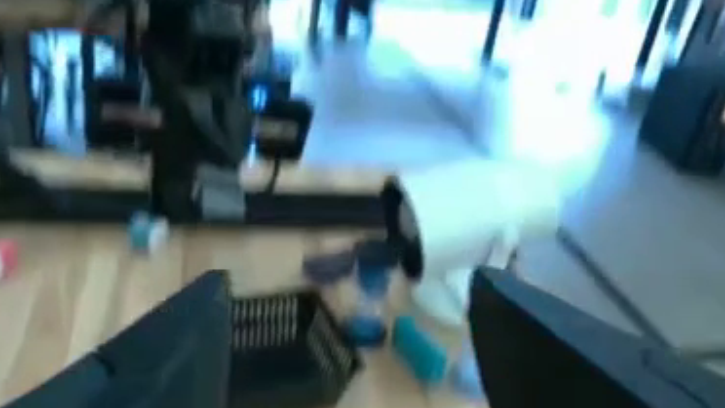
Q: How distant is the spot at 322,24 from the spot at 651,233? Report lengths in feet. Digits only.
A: 7.7
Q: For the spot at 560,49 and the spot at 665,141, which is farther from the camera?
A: spot at 560,49
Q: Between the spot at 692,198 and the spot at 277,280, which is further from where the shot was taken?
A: spot at 692,198
